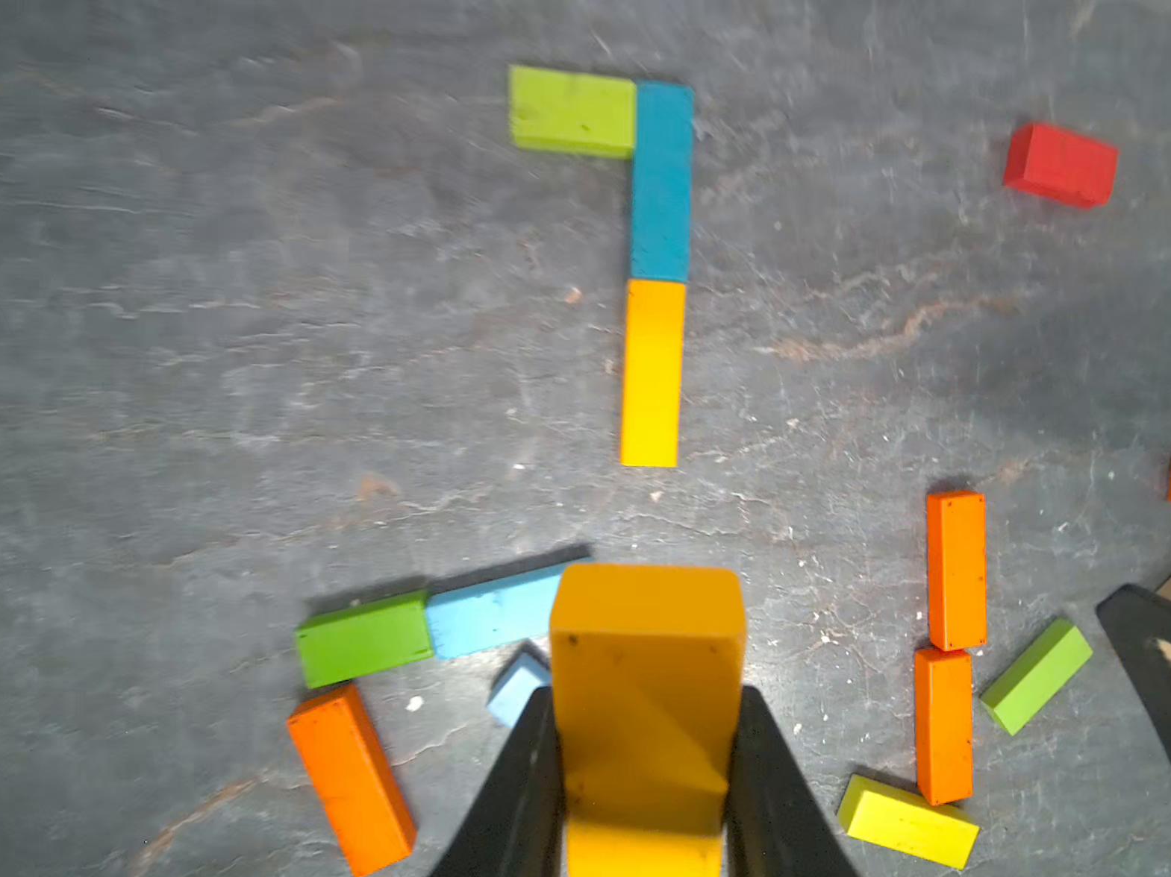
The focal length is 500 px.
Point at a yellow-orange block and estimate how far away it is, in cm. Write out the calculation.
Position in the image: (653, 300)
Endpoints: (624, 372), (680, 374)
Size in the image = √((680 - 624)² + (374 - 372)²) = 56 px
Actual size ≈ 2.9 cm
Depth = focal length × actual size / size in the image = 500 × 2.9 / 56 = 25.9 cm
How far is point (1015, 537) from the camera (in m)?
0.322
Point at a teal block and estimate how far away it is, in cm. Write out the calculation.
Position in the image: (663, 101)
Endpoints: (633, 181), (691, 183)
Size in the image = √((691 - 633)² + (183 - 181)²) = 58 px
Actual size ≈ 3.0 cm
Depth = focal length × actual size / size in the image = 500 × 3.0 / 58 = 25.9 cm
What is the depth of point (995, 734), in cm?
33.2
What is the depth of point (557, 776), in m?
0.085
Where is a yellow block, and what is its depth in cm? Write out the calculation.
Position in the image: (648, 626)
Endpoints: (557, 725), (733, 731)
Size in the image = √((733 - 557)² + (731 - 725)²) = 176 px
Actual size ≈ 2.8 cm
Depth = focal length × actual size / size in the image = 500 × 2.8 / 176 = 8.0 cm
